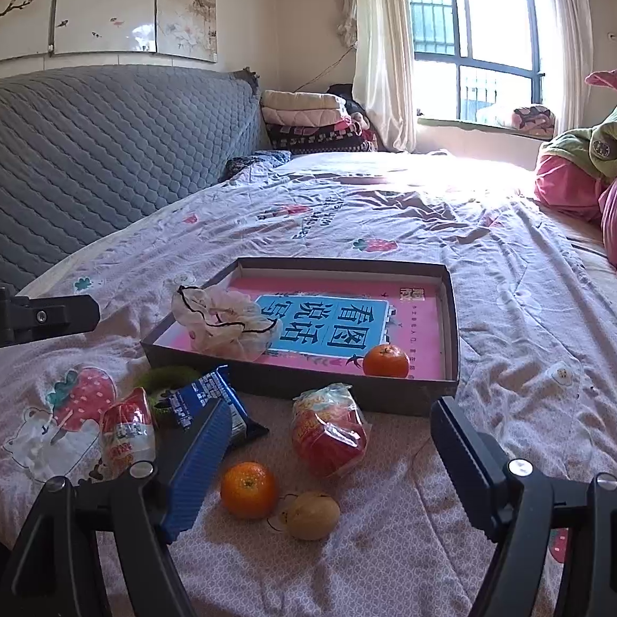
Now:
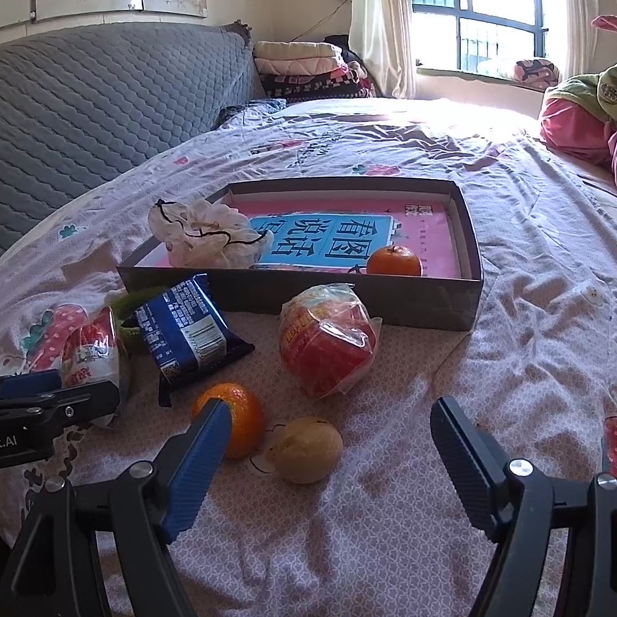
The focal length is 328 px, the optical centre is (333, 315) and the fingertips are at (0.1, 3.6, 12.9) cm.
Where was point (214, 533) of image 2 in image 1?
[241, 575]
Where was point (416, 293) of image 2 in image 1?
[403, 390]
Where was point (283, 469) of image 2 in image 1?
[293, 529]
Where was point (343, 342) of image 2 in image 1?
[342, 443]
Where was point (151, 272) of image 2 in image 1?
[175, 354]
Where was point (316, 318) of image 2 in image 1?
[321, 421]
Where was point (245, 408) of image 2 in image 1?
[263, 482]
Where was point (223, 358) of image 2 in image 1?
[243, 440]
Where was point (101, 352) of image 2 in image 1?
[140, 430]
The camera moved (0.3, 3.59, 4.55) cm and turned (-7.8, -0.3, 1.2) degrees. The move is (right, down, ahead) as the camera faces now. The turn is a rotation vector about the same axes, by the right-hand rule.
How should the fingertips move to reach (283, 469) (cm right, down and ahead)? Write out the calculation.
Same point in image 1: (293, 529)
Lens distortion: large, but it mostly cancels out here
With the camera's turn undone = (293, 529) rotated by (7.8, 0.3, -1.2) degrees = (301, 471)
Disparity in x = 301 - 283 = 18 px
Pixels from centre = 301 - 333 = -32 px
Depth = (focal length * move right - pixels from centre * move ahead) / disparity = (328 * 0.3 - (-32) * 4.55) / 18 = (98.4 - (-145.6)) / 18 = 244 / 18 = 13.6 cm
Right of the camera: about -2.3 cm
Down from the camera: about 6.9 cm
Offset = (right, down, depth) - fingertips = (-2.3, 6.9, 13.6) - (0.1, 3.6, 12.9) = (-2.4, 3.3, 0.7) cm
Would closing now pinch that exact spot? no
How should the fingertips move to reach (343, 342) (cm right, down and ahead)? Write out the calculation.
Same point in image 1: (342, 443)
Lens distortion: too large to triangulate
Estimated depth: about 13.9 cm
Right of the camera = (x - centre x) * depth / focal length = (343 - 333) * 13.9 / 328 = 0.4 cm
Down from the camera = (y - centre y) * depth / focal length = (342 - 315) * 13.9 / 328 = 1.1 cm
Offset = (right, down, depth) - fingertips = (0.4, 1.1, 13.9) - (0.1, 3.6, 12.9) = (0.3, -2.5, 1.0) cm
Would closing now pinch that exact spot? no
